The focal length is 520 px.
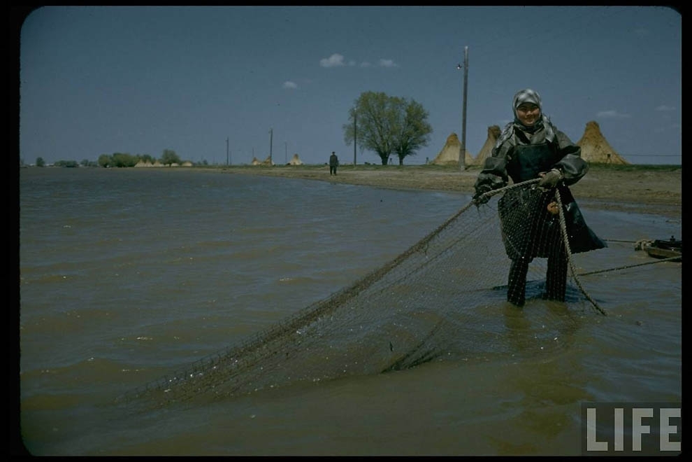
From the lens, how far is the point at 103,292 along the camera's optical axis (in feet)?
15.4

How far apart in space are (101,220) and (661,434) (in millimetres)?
10123

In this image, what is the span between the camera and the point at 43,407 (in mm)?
2639

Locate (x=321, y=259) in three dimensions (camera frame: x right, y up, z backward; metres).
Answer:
(-0.30, -0.35, -6.36)

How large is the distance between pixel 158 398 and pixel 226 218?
8.23 m

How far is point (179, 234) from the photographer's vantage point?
27.2 feet

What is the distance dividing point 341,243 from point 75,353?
4.58 metres

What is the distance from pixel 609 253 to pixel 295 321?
504 centimetres

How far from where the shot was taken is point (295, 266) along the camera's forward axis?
591 centimetres

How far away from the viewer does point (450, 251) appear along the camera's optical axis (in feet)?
12.9

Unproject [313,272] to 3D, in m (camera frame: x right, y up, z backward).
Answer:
(-0.35, -0.45, -5.62)

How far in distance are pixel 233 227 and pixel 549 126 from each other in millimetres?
6569

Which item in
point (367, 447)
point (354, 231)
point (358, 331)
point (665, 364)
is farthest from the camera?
point (354, 231)

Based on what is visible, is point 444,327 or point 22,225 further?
point 22,225

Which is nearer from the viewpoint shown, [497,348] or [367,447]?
[367,447]

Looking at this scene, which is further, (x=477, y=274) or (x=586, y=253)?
(x=586, y=253)

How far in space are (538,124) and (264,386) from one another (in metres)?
2.64

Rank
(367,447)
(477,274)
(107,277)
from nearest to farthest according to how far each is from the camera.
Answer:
1. (367,447)
2. (477,274)
3. (107,277)

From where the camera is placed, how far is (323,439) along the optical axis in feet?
7.22

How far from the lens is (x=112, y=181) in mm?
32000

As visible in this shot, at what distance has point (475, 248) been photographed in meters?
4.11

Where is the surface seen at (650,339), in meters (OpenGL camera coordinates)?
(1.84, -0.66, -3.12)

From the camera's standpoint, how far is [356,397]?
2588 mm
